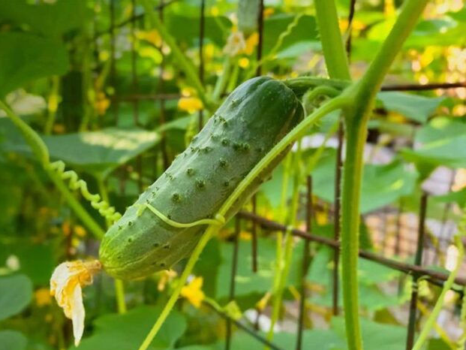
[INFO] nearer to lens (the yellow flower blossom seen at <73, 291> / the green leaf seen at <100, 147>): yellow flower blossom
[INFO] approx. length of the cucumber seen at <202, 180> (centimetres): 10.4
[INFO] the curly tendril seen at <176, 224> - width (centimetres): 0.2
